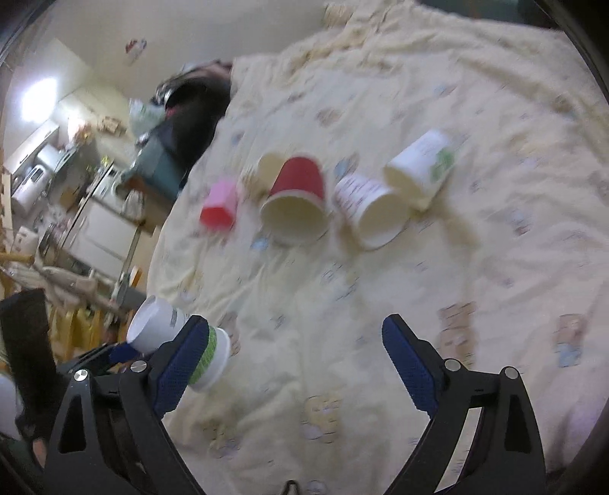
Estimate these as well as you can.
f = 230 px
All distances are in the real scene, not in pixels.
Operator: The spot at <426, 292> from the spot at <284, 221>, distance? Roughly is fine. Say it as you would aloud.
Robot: one hundred eighty-eight millimetres
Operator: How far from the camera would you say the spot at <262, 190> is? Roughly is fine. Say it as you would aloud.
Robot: three hundred ninety-one millimetres
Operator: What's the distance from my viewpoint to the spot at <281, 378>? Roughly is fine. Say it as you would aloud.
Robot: two hundred thirty-two millimetres
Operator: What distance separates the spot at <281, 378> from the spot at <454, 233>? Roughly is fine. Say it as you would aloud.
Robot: two hundred forty-four millimetres
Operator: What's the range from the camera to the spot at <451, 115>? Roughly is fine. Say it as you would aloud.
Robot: two hundred fifty-seven millimetres
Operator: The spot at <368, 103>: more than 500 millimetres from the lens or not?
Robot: no
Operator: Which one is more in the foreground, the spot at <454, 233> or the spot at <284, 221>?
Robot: the spot at <454, 233>
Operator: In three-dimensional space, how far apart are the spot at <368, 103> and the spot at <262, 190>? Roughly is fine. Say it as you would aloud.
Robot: two hundred seventy-three millimetres
